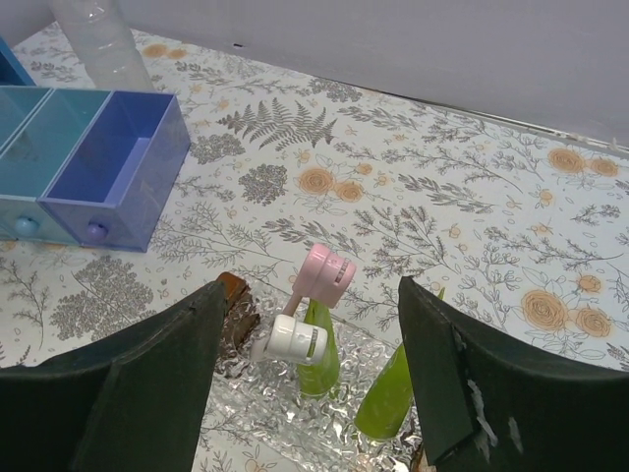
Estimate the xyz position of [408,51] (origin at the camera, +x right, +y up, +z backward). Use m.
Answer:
(0.122, 0.246, -0.501)

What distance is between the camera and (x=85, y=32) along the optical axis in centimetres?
39.6

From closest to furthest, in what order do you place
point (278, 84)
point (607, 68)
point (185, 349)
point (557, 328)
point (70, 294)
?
point (185, 349) → point (557, 328) → point (70, 294) → point (607, 68) → point (278, 84)

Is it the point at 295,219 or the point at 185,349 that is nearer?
the point at 185,349

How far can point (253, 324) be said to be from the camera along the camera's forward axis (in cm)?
32.4

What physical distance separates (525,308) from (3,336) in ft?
1.574

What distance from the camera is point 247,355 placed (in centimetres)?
33.0

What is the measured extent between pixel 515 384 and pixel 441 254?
0.332 m

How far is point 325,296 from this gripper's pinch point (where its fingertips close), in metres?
0.019

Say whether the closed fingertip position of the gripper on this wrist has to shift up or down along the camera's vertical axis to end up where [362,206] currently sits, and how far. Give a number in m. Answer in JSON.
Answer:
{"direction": "up", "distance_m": 0.056}

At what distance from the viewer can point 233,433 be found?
0.986 ft

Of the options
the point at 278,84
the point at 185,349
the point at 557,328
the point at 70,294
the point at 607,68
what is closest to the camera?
the point at 185,349

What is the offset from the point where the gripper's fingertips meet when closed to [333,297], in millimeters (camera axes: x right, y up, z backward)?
(10, -6, -18)

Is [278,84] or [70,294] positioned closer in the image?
[70,294]

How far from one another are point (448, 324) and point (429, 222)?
0.320 m

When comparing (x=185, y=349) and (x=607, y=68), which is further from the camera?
(x=607, y=68)

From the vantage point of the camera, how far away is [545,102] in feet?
1.561

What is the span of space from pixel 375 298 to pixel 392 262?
43 millimetres

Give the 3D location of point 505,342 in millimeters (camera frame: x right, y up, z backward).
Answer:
(44, -23, -88)

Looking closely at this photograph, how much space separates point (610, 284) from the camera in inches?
14.01

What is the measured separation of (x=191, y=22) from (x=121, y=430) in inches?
26.83

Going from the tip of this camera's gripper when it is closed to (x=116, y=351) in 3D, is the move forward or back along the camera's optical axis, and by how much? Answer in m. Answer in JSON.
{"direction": "back", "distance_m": 0.068}

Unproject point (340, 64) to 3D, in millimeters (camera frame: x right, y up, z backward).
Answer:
(37, 254, -556)

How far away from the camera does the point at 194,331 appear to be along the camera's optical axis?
0.112 m

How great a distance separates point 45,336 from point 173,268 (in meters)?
0.127

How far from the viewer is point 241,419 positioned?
0.305 m

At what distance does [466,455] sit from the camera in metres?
0.084
